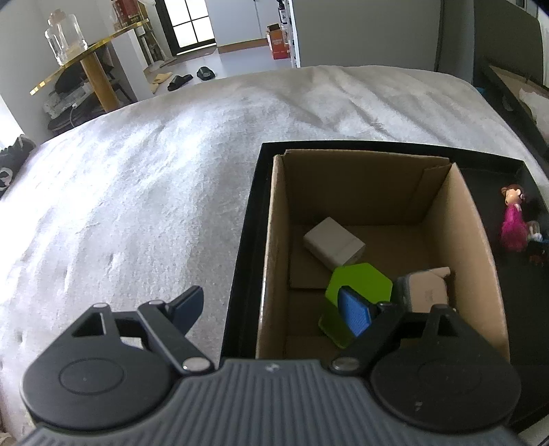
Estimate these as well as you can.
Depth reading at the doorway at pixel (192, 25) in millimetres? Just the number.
2261
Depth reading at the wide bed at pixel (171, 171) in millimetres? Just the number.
373
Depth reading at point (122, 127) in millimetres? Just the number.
543
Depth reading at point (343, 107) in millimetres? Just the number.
424
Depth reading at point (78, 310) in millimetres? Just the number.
252
